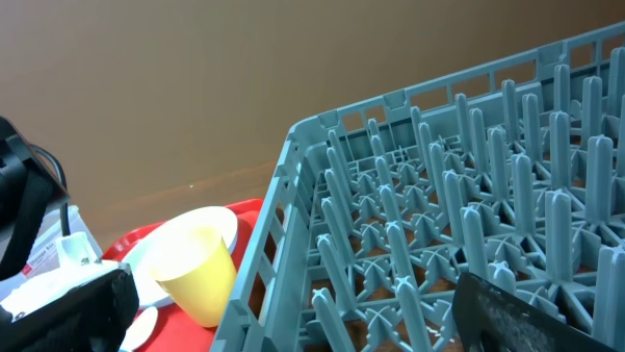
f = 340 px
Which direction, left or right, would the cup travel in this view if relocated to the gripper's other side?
right
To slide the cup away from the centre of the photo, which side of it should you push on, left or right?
right
